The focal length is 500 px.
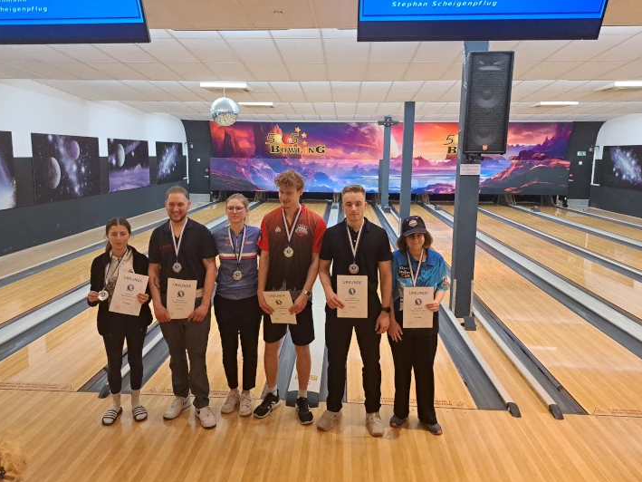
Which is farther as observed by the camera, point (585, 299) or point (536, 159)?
point (536, 159)

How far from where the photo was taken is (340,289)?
284 cm

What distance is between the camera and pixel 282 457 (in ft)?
9.02

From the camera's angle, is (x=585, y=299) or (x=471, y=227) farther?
(x=585, y=299)

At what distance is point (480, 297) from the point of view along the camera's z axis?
6.13 metres

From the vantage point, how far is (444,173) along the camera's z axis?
59.1ft

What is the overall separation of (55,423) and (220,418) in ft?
3.37

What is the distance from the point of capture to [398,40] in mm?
2746

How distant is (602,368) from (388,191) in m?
12.1

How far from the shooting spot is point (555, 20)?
8.45 ft

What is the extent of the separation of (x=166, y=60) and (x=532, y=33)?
15.9 feet

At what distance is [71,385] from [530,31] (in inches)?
149

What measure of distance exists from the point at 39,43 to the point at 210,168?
49.3ft

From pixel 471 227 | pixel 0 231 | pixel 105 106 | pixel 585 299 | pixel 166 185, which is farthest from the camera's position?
pixel 166 185

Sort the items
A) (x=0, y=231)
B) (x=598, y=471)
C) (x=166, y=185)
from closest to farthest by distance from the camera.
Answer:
(x=598, y=471)
(x=0, y=231)
(x=166, y=185)

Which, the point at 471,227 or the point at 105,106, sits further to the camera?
the point at 105,106

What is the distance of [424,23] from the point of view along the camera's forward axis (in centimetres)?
261

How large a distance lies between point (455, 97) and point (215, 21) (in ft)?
23.5

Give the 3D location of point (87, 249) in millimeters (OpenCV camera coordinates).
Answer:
(-4119, 152, 8642)

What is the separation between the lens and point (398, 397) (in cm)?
307

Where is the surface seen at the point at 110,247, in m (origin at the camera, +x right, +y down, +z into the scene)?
(-1.26, 0.04, 2.94)

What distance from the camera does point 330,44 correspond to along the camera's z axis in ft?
18.0

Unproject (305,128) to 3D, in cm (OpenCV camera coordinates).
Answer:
(-56, -405, 1784)
